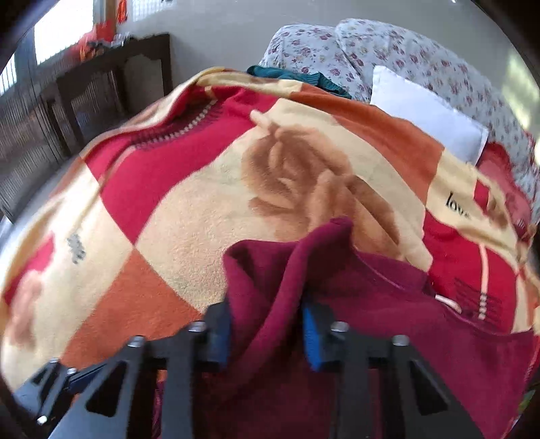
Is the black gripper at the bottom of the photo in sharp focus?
No, the gripper looks blurry.

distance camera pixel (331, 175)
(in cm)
17.5 cm from the camera.

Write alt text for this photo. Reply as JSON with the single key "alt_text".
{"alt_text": "A robot gripper reaching toward a crumpled maroon cloth on a colourful patterned cover."}

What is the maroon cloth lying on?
It is lying on a patterned fabric cover in red, orange and cream.

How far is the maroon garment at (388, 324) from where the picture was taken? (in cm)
Its depth is about 9.9 cm.

